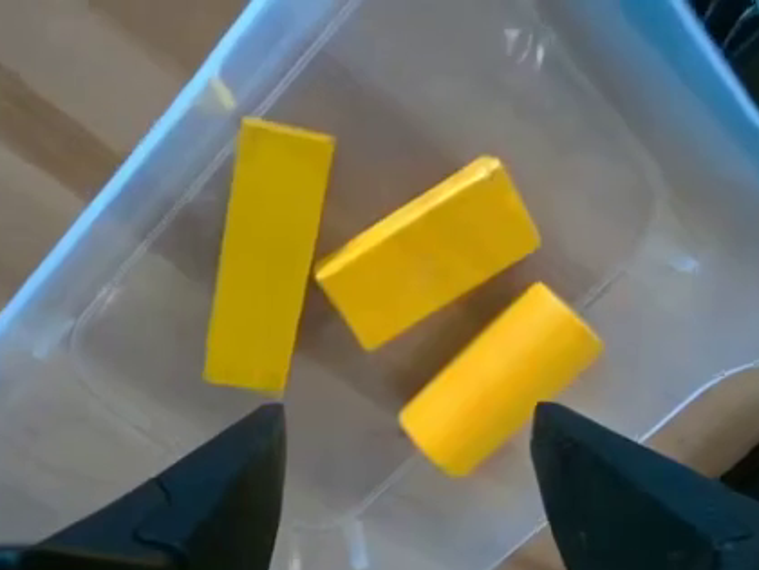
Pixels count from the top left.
To get to the yellow bar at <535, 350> in this view, which way must the yellow block at <282, 152> slide, left or right? Answer: Right.
Take the yellow block at <282, 152> as the reference point: in the frame, is the yellow bar up or down from it? Answer: Down.
